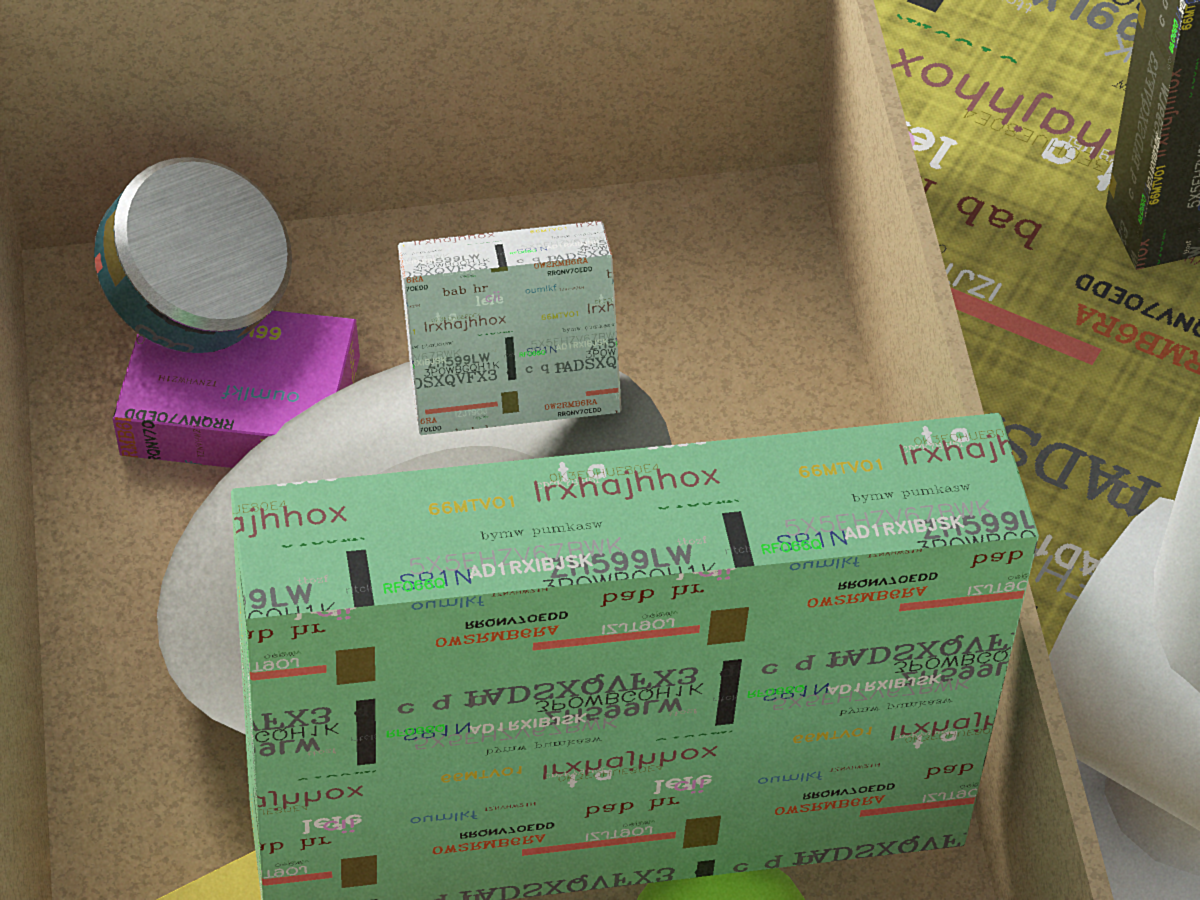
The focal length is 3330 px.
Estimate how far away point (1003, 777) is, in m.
1.325
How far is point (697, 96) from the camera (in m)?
1.572
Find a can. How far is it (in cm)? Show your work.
Location: (192, 255)
Opposite edges: (125, 188), (259, 322)
Span in pixels = sqrt((259 - 125)**2 + (322 - 188)**2) = 190 px
Physical span ~ 8.4 cm
Depth = focal length * physical span / span in pixels = 3330 * 8.4 / 190 = 147.2 cm
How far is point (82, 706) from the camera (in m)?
1.433
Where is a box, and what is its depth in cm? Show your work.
Location: (231, 389)
Opposite edges: (114, 413), (356, 370)
Span in pixels = sqrt((356 - 114)**2 + (413 - 370)**2) = 246 px
Physical span ~ 11.3 cm
Depth = focal length * physical span / span in pixels = 3330 * 11.3 / 246 = 153.0 cm
